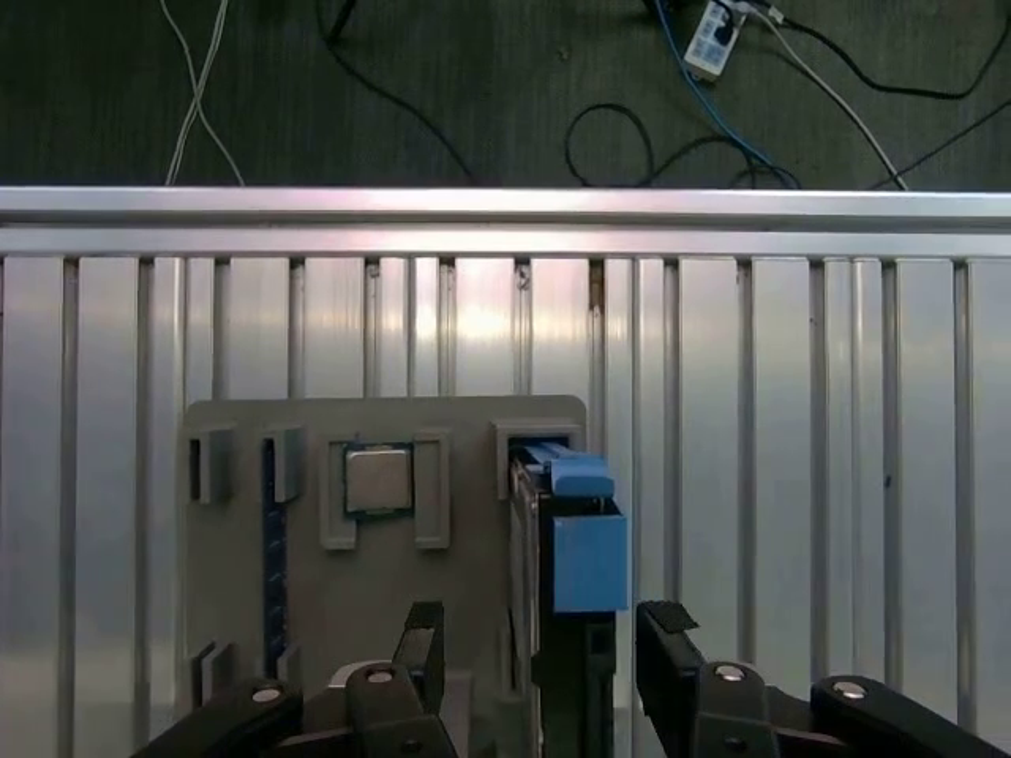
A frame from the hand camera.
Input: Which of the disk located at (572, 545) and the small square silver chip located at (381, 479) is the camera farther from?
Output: The small square silver chip.
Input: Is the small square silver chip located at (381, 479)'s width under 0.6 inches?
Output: No.
